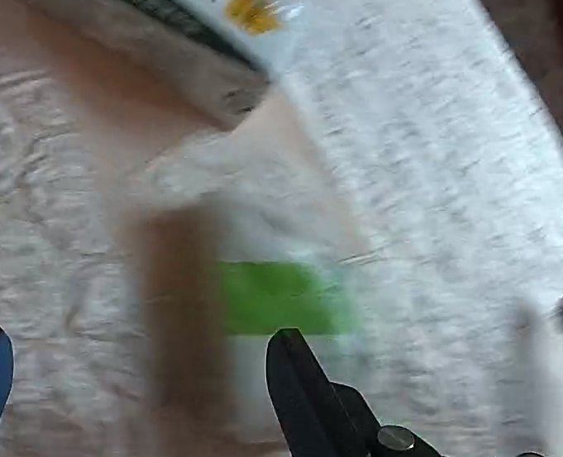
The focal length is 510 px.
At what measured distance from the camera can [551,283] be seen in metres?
0.30

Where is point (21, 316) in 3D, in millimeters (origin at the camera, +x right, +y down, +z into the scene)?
(-72, 26, 129)

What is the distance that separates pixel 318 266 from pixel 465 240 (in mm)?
123

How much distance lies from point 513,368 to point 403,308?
88 millimetres

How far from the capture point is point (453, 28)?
373 mm

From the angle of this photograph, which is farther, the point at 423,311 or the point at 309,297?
the point at 423,311

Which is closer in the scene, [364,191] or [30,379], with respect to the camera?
[30,379]

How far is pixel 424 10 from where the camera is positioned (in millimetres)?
357

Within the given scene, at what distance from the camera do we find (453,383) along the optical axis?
8.31 inches

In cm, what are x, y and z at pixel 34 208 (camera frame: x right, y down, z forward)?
(-7.5, -0.6, 14.3)

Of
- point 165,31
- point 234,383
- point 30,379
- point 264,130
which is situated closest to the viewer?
point 30,379

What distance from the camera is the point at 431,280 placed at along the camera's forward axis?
22.8cm

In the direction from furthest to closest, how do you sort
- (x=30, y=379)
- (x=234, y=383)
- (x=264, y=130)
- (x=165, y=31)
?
(x=264, y=130) → (x=165, y=31) → (x=234, y=383) → (x=30, y=379)

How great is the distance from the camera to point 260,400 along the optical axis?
0.473 feet

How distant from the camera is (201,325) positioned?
158mm

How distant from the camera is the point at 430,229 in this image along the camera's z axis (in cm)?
24.2

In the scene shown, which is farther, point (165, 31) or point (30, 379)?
point (165, 31)

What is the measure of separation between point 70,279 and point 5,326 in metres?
0.03

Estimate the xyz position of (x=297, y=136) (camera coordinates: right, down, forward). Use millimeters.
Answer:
(7, -39, 217)

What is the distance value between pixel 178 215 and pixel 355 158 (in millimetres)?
97

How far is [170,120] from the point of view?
7.27 inches

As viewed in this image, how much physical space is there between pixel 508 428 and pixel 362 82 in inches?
7.54

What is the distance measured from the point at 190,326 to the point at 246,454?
0.04 metres
